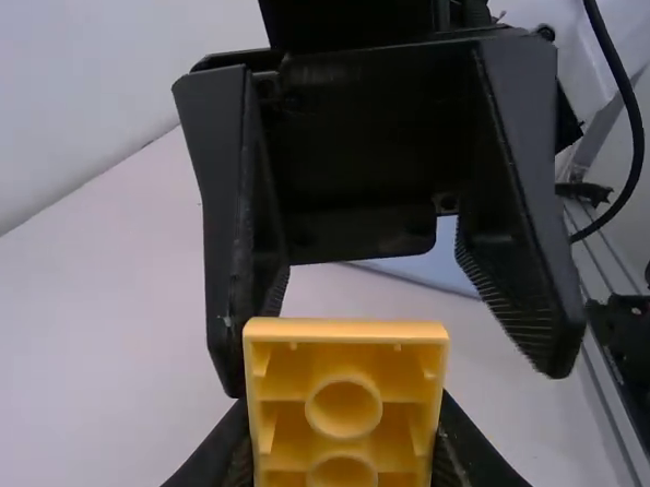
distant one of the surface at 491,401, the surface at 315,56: the surface at 491,401
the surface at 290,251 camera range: 148 mm
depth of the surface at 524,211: 83 mm
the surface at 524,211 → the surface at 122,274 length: 471 mm
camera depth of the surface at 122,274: 472 mm
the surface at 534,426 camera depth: 394 mm
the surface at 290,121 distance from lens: 127 mm
